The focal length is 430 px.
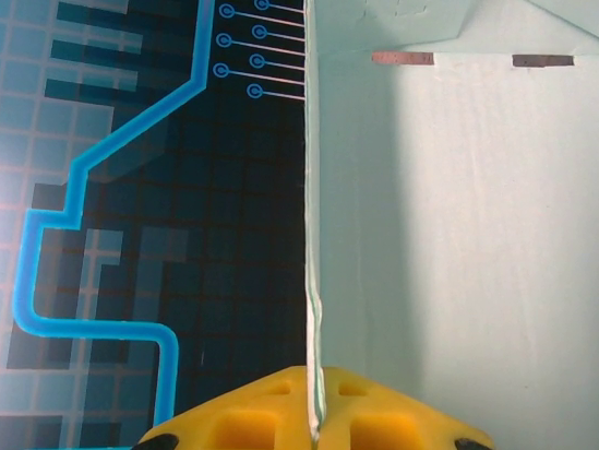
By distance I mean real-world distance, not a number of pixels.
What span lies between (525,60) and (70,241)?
41.5cm

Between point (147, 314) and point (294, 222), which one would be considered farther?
point (294, 222)

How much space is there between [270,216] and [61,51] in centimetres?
27.4

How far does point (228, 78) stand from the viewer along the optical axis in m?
0.478

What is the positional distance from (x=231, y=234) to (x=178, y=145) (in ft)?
0.359

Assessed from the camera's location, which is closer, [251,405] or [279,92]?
[251,405]

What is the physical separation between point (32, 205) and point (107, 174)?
2.96 inches

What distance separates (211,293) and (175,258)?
0.051 meters

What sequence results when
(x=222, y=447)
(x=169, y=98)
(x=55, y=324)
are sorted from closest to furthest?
(x=222, y=447)
(x=55, y=324)
(x=169, y=98)

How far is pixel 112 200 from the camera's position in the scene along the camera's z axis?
0.432 metres

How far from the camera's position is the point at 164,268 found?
16.94 inches

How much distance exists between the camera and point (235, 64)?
1.583ft

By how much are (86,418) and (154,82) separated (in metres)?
0.342

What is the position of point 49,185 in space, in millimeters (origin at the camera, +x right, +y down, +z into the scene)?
(-246, -39, 423)

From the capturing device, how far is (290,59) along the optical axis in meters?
0.498

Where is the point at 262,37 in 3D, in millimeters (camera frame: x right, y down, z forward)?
(-43, -216, 495)

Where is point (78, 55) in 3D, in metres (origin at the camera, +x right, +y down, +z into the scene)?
(-0.231, -0.177, 0.449)

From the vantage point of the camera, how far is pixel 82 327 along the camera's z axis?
0.407 metres

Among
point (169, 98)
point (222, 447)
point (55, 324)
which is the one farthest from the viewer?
point (169, 98)

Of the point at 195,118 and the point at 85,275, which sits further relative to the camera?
the point at 195,118

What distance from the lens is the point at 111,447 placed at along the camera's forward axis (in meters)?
0.394

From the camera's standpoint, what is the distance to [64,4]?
0.454m

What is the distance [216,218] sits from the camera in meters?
0.449
